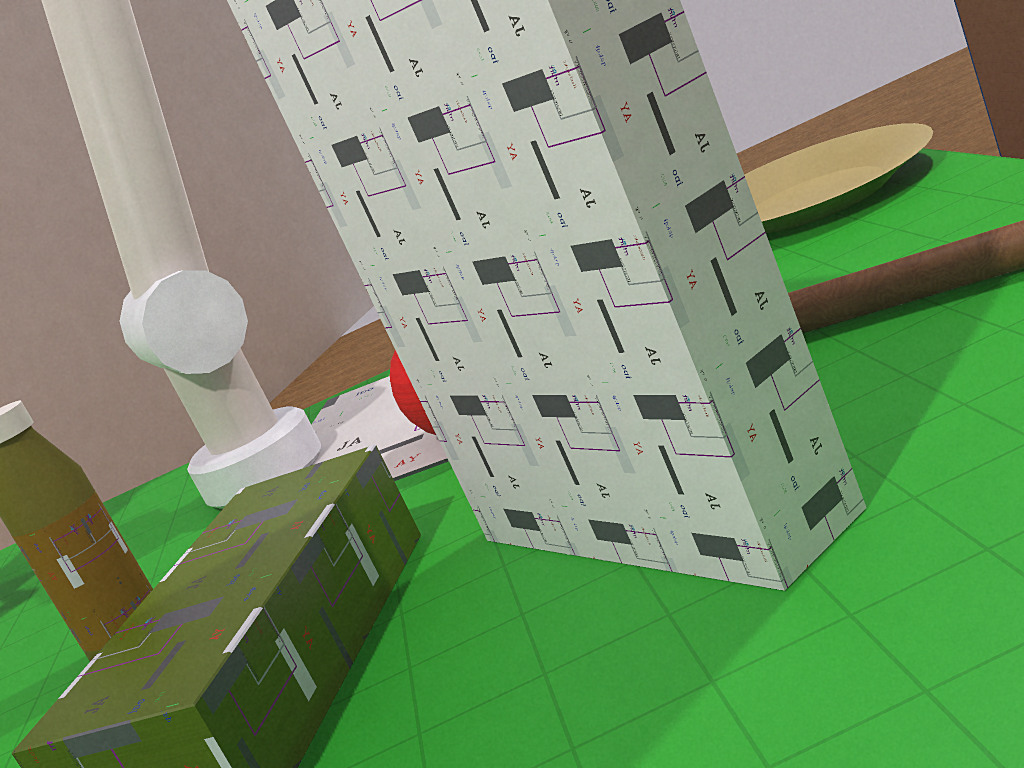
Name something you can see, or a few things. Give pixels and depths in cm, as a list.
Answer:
- plate (831,174): 97.7 cm
- box (241,630): 47.2 cm

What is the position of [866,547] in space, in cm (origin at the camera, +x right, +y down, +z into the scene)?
(13.6, 6.3, 45.1)

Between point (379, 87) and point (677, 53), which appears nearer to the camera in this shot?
point (677, 53)

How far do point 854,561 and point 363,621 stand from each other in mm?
234

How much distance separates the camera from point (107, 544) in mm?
641

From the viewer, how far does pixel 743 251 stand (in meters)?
0.43

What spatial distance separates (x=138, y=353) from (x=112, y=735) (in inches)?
17.20

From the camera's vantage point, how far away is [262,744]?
45.8 cm

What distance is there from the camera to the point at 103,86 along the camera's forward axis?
76.6 cm

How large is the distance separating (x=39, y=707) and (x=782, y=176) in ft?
2.32

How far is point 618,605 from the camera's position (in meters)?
0.49

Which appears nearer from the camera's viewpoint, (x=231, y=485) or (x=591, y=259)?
(x=591, y=259)

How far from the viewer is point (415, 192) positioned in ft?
1.60

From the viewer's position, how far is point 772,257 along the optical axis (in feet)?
1.45

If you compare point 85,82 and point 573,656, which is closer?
point 573,656

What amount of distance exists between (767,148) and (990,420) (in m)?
4.95

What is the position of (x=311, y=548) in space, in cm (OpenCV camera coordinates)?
(-9.1, 7.5, 53.5)

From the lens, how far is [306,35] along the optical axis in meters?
0.49
